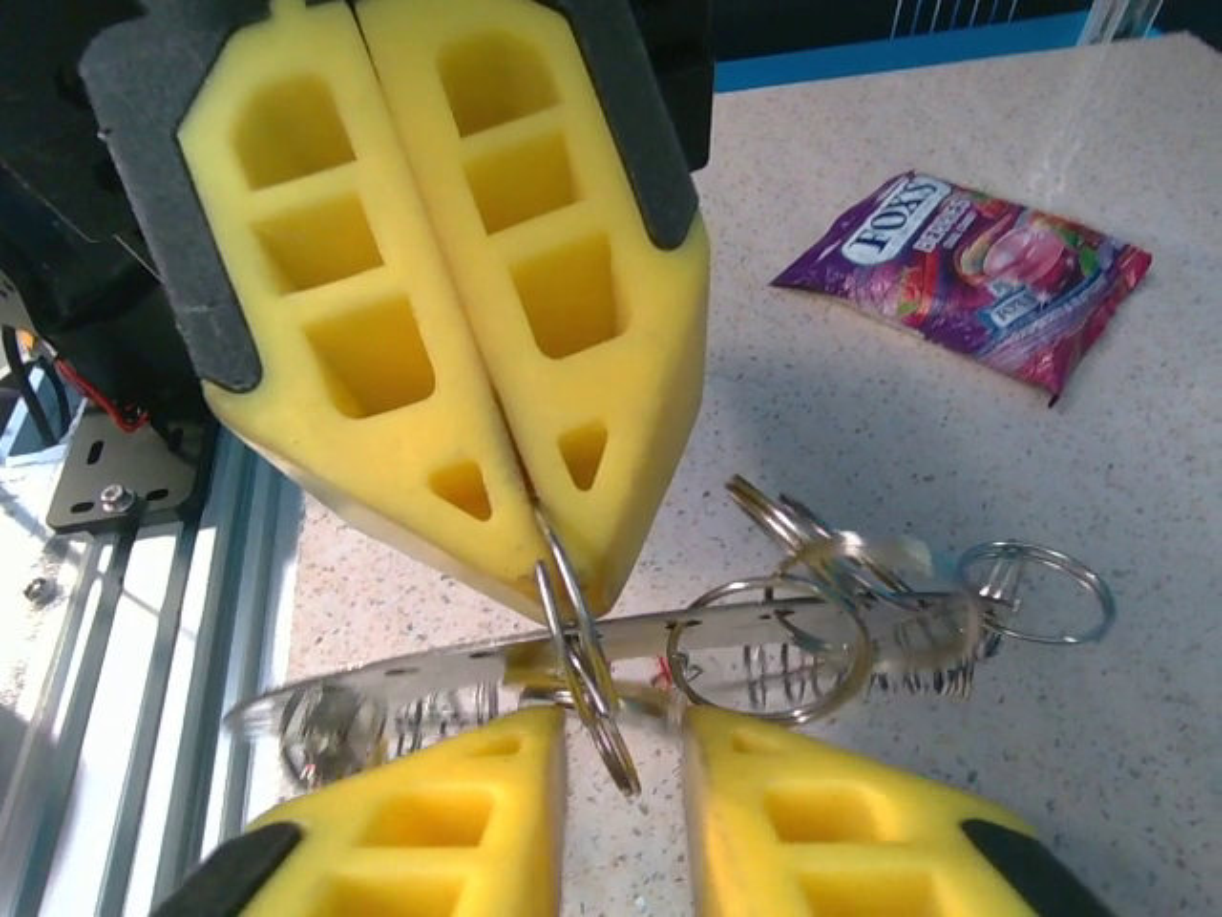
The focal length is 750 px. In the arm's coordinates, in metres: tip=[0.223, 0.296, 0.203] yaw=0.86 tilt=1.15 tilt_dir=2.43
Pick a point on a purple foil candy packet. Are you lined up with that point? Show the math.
Purple foil candy packet: pixel (1012, 285)
Spot straight below the gripper: (625, 743)
Error right in the picture ≈ 0.204 m
Error up in the picture ≈ 0.286 m
Picture right, in the arm's axes = (cos(yaw), sin(yaw)) = (cos(0.86), sin(0.86)) = (0.652, 0.758)
Picture up, in the arm's axes = (-sin(yaw), cos(yaw)) = (-0.758, 0.652)
Move = error right × picture right + error up × picture up = 0.204 × (0.652, 0.758) + 0.286 × (-0.758, 0.652) = (-0.084, 0.341) m
New position = tip + move = (0.223, 0.296) + (-0.084, 0.341) = (0.139, 0.637) m
Length of the move = √((-0.084)² + 0.341²) = 0.351 m
Lined up (within 0.02 m)? 0.351 ≥ 0.02, so no
